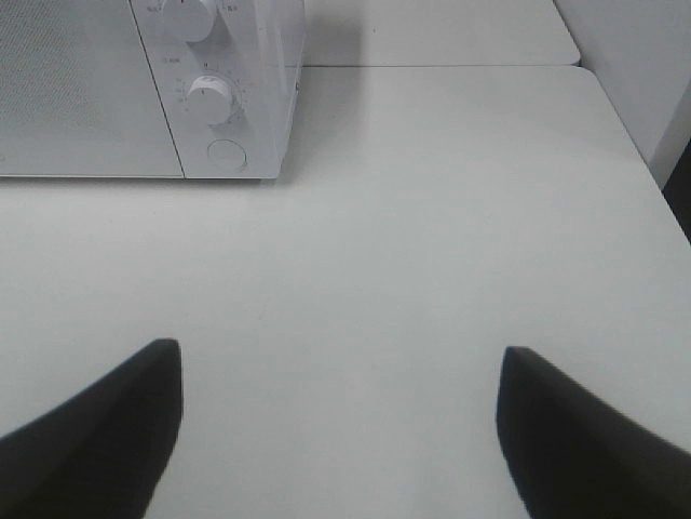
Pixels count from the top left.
Keeping the gripper fixed, to line up with it the round button at [188, 18] would have to be pushed in this view to the right.
the way the microwave at [152, 89] has to move sideways to be horizontally centred in the shot: right.
